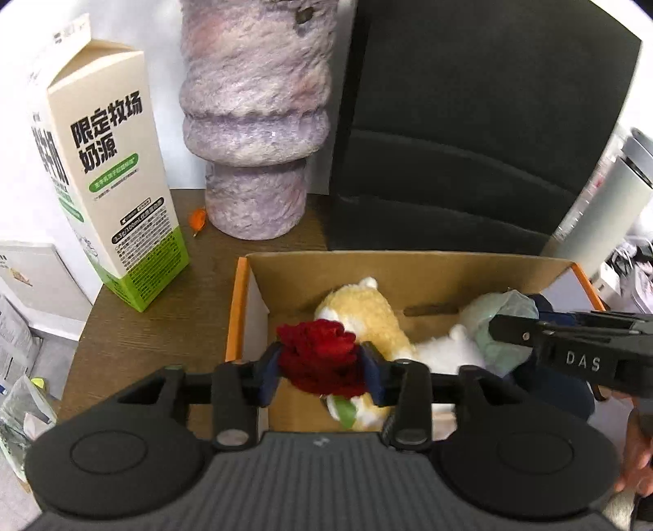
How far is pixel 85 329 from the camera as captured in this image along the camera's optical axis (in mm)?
214

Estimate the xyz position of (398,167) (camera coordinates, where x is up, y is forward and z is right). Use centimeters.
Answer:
(9.0, 24.4, 6.4)

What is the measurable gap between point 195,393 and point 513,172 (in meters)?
0.295

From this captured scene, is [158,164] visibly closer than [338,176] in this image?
Yes

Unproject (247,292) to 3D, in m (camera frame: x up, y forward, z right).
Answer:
(-0.012, 0.187, -0.047)

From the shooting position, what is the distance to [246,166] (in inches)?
8.96

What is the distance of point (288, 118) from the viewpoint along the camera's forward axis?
8.21 inches

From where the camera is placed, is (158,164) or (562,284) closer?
(158,164)

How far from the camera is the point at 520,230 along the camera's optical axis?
0.280m

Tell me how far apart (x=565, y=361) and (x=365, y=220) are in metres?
0.211

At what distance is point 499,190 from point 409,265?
132 mm

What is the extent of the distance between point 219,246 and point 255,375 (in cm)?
21.8

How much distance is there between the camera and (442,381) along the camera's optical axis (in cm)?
9.7

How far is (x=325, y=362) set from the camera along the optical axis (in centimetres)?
13.6

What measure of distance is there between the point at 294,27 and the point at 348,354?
203 mm

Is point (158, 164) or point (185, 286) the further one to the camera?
point (185, 286)

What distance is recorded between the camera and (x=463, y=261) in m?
0.226

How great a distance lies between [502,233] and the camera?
285 mm

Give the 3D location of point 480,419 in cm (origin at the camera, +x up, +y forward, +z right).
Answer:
(-3.6, 6.1, 3.8)

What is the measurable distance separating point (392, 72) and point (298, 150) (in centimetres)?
9.7

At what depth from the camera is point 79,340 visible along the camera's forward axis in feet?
0.677
